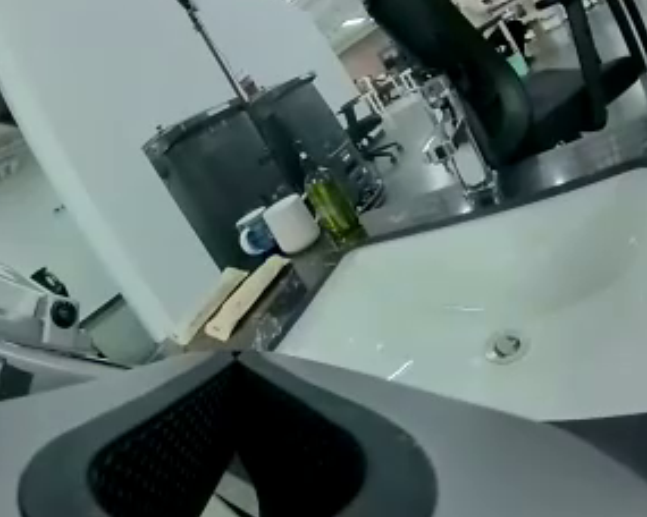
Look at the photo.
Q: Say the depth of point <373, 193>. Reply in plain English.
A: 238.0 cm.
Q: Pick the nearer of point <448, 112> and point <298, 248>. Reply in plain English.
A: Point <448, 112>, it seems.
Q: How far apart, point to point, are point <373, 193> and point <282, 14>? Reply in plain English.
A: About 264.6 cm, straight-line.
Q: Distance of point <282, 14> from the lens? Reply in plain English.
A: Depth: 332.6 cm.
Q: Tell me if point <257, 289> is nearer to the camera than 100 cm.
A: yes
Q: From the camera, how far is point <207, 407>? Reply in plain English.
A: About 8.7 cm from the camera.
